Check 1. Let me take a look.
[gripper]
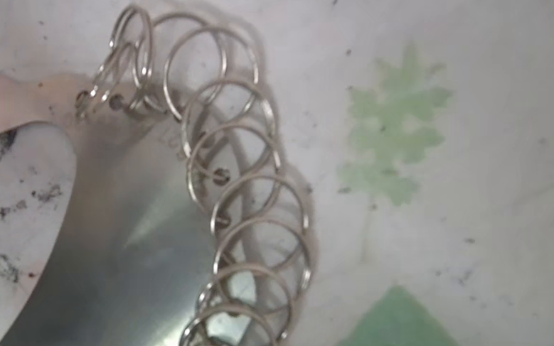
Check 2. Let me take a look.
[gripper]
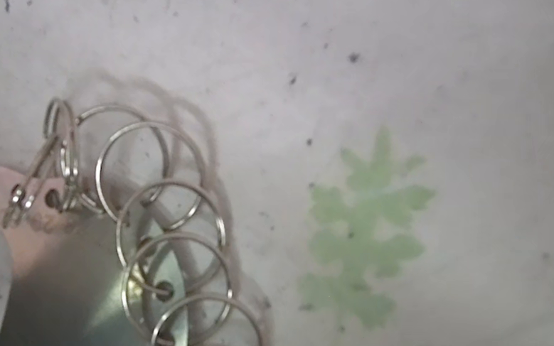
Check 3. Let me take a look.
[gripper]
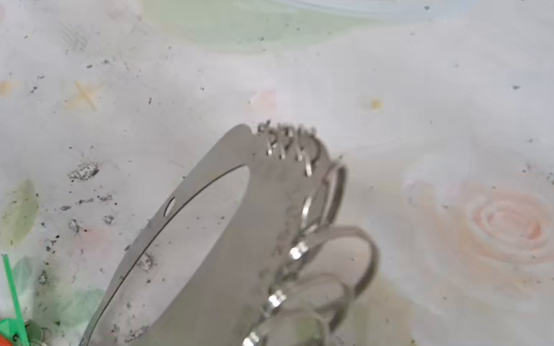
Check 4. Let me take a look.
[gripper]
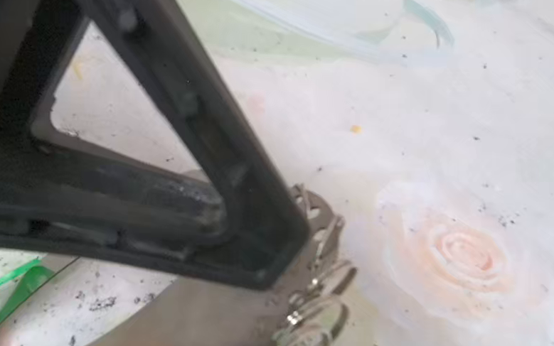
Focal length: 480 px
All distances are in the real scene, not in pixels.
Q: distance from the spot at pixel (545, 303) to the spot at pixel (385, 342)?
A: 8.3 cm
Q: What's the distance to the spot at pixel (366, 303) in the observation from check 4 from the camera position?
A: 23.6 cm
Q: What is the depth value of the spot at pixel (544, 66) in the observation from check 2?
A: 10.1 cm
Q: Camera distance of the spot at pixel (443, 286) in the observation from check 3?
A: 23.5 cm
